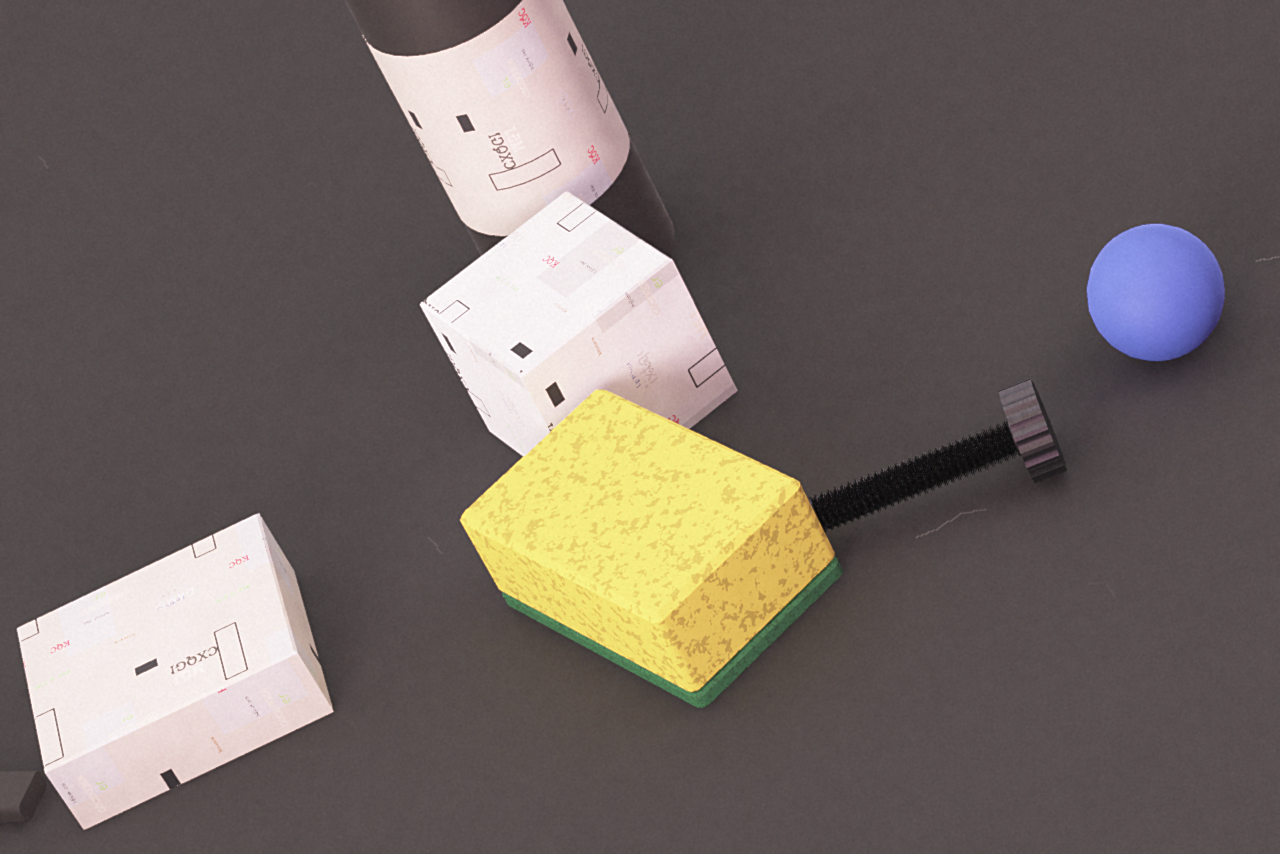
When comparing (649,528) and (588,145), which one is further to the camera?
(588,145)

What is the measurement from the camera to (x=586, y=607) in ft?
4.20

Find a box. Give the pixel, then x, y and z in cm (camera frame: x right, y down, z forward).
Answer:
(575, 327), at (-1.9, -3.0, 132.5)

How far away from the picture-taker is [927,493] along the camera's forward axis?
1300 millimetres

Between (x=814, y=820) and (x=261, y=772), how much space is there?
7.49 inches

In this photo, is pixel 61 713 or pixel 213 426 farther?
pixel 213 426

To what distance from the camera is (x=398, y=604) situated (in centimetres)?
135.5

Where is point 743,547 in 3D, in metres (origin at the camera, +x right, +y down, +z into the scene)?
(0.029, 0.034, 1.258)

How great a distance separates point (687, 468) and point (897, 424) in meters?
0.08

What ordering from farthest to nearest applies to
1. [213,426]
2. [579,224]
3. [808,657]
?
[213,426] → [579,224] → [808,657]

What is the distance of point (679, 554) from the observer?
4.138 feet

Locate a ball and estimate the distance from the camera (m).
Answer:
[1155, 292], 1.276 m

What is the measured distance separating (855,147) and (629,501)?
0.655 feet

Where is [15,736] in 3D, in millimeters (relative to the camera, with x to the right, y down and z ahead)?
(-194, 96, 1379)

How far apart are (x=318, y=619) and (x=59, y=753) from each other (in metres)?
0.09

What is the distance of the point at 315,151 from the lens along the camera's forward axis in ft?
5.09

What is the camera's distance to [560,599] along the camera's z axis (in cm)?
129.3

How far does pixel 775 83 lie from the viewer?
1.48 metres

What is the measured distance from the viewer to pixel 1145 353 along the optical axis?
1.29 m
